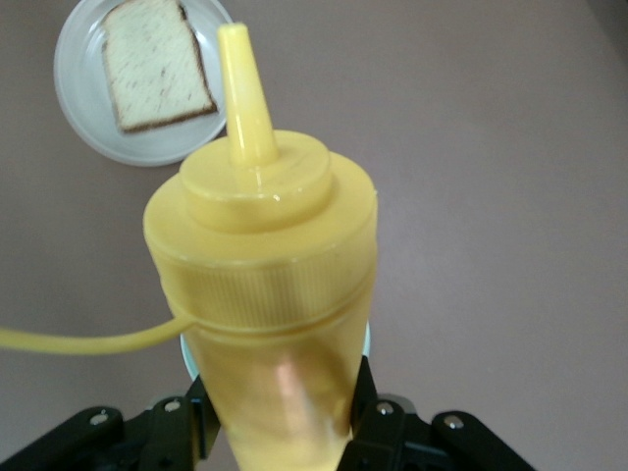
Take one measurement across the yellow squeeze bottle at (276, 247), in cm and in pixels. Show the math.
Physical span ≈ 5.3 cm
Opposite edges: (148, 247), (376, 247)
Span in the image = 376 - 148 = 228 px
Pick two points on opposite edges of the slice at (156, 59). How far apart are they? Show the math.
Physical span ≈ 10.5 cm
Opposite edges: (107, 73), (199, 48)
Span in the image = √((199 - 107)² + (73 - 48)²) = 95 px
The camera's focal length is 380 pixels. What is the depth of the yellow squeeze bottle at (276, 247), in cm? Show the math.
Depth = focal length · physical span / span in the image = 380 · 5.3 / 228 = 8.8 cm
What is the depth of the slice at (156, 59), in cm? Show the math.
Depth = focal length · physical span / span in the image = 380 · 10.5 / 95 = 42.0 cm
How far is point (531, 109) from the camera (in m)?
0.411
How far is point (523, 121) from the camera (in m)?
0.411
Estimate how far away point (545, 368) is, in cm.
41.6
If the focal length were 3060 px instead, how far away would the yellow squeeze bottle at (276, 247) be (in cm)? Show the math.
Depth = focal length · physical span / span in the image = 3060 · 5.3 / 228 = 71.1 cm
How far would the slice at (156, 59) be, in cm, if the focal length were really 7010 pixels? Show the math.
Depth = focal length · physical span / span in the image = 7010 · 10.5 / 95 = 774.8 cm
